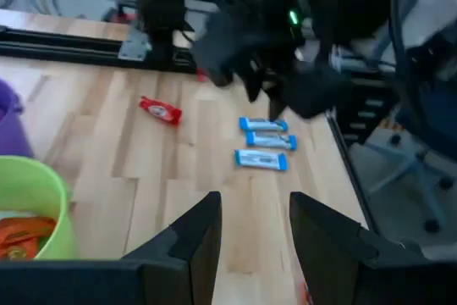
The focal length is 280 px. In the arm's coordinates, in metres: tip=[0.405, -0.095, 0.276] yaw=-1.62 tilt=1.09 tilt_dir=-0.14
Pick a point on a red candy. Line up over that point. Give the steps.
Red candy: at (160, 109)
Going straight down, the gripper lands: below the image
Gap right in the image ≈ -0.103 m
Gap up in the image ≈ 0.340 m
Image right, in the arm's axes = (cos(yaw), sin(yaw)) = (cos(-1.62), sin(-1.62)) = (-0.049, -0.999)
Image up, in the arm's axes = (-sin(yaw), cos(yaw)) = (0.999, -0.049)
Move = gap right * image right + gap up * image up = -0.103 * (-0.049, -0.999) + 0.340 * (0.999, -0.049) = (0.345, 0.086) m
Target = tip + move = (0.405, -0.095) + (0.345, 0.086) = (0.750, -0.009) m
Distance to move = sqrt(0.345^2 + 0.086^2) = 0.356 m
Already lined up (within 0.02 m)? 0.356 >= 0.02, so no
